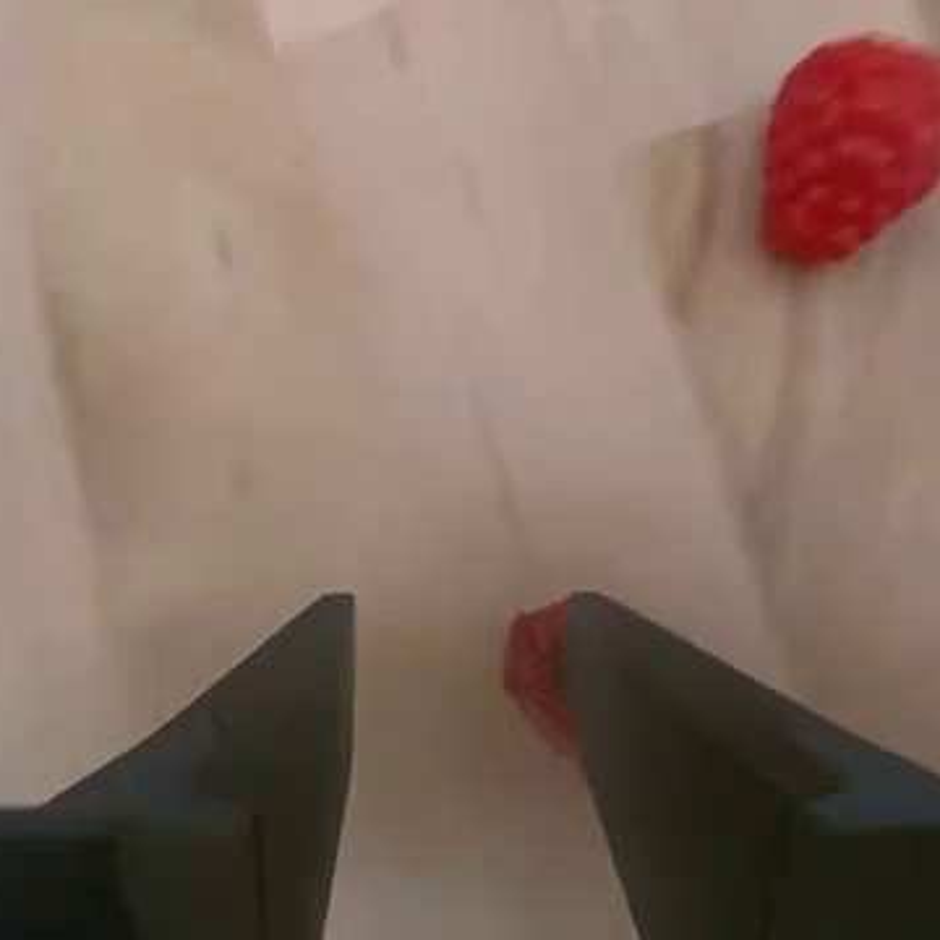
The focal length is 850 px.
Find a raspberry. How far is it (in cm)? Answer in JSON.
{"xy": [860, 144], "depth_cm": 10.1}
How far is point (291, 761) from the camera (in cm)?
6.5
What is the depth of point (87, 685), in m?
0.126
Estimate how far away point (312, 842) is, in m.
0.074
